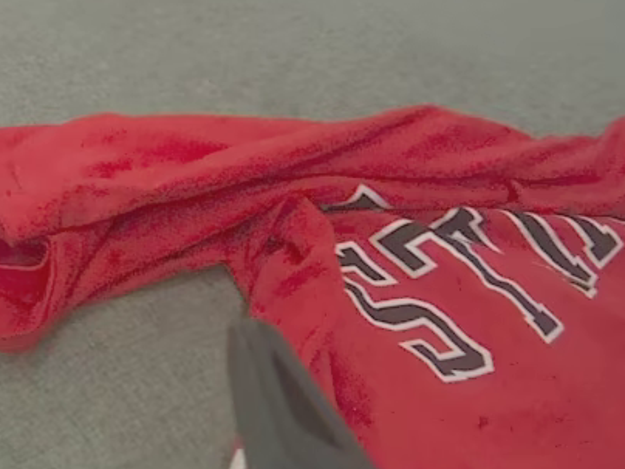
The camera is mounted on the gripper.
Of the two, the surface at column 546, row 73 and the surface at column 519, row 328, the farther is the surface at column 546, row 73.
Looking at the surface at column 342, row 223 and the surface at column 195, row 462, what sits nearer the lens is the surface at column 195, row 462.
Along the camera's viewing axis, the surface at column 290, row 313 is 23.7 cm out.
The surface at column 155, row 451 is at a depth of 21.1 cm.
